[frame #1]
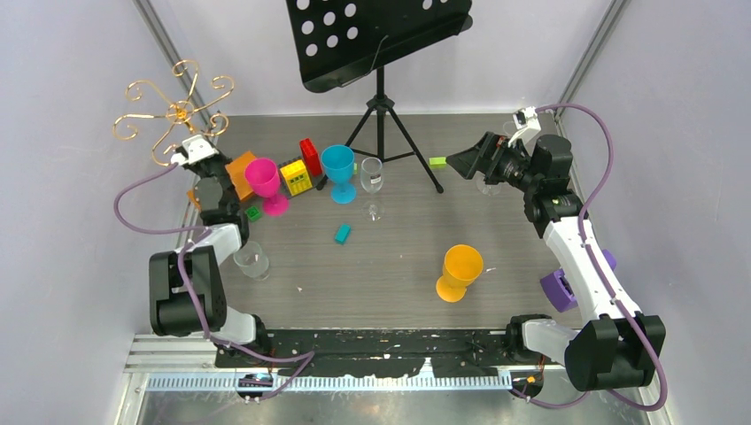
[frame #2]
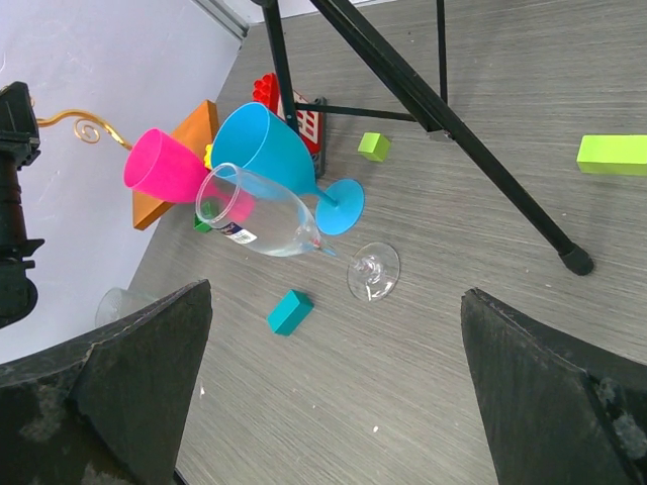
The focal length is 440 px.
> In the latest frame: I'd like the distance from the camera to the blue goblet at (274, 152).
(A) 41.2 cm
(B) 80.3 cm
A
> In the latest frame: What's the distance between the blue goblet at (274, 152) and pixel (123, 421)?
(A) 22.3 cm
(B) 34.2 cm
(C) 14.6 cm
B
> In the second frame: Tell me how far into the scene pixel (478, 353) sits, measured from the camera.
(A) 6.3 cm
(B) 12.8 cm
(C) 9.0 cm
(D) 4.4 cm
B
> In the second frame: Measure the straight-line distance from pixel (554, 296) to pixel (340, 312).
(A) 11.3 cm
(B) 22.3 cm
B
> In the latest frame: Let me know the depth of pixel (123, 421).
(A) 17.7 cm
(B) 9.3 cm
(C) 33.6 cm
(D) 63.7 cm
B
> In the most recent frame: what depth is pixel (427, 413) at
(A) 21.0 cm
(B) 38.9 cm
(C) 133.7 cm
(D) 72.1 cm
B
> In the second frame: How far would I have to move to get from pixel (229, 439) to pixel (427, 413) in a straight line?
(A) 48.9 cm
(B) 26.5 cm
B
